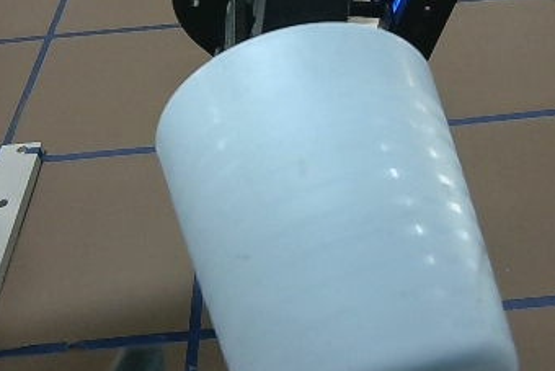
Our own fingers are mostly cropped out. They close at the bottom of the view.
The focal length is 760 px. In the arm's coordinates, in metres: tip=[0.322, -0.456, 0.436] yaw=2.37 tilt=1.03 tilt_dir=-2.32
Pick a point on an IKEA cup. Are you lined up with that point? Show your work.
IKEA cup: at (333, 250)
Where the gripper would land if it went straight down: (390, 361)
Gap right in the picture ≈ -0.012 m
Gap up in the picture ≈ 0.022 m
Picture right, in the arm's axes = (cos(yaw), sin(yaw)) = (cos(2.37), sin(2.37)) = (-0.717, 0.697)
Picture up, in the arm's axes = (-sin(yaw), cos(yaw)) = (-0.697, -0.717)
Move = gap right × picture right + gap up × picture up = -0.012 × (-0.717, 0.697) + 0.022 × (-0.697, -0.717) = (-0.007, -0.024) m
Goal = tip + move = (0.322, -0.456) + (-0.007, -0.024) = (0.315, -0.480) m
Length of the move = √((-0.007)² + (-0.024)²) = 0.025 m
Lined up (within 0.02 m)? 0.025 ≥ 0.02, so no
